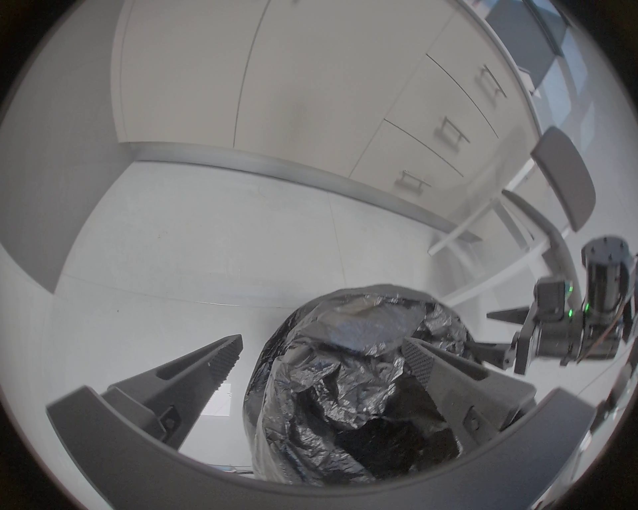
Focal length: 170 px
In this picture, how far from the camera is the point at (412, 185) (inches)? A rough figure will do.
Its depth is about 23in.
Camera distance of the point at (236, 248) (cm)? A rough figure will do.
The camera is 39cm from the point at (236, 248).
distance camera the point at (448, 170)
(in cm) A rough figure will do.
Approximately 52cm.
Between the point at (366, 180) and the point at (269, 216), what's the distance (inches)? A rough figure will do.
It's about 14in.
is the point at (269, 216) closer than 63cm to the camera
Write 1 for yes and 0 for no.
1
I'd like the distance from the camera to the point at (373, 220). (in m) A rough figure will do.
It's about 0.67m away.
